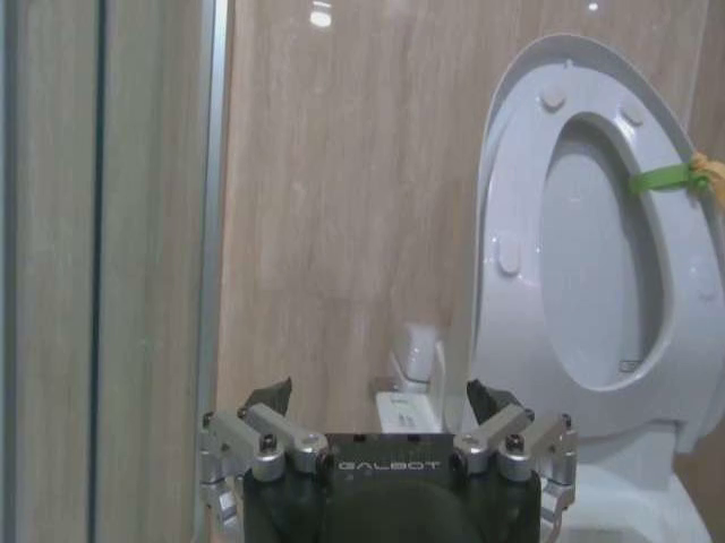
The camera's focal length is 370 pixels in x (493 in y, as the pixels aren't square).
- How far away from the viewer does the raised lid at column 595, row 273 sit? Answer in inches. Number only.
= 22.3
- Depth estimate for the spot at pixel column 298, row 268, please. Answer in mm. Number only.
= 794
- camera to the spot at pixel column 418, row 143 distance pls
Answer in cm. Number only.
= 80.4
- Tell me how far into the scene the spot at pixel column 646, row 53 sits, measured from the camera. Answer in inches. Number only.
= 34.1
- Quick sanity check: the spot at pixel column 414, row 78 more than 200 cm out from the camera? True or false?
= False.
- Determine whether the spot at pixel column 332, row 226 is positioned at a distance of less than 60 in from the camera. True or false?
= True.
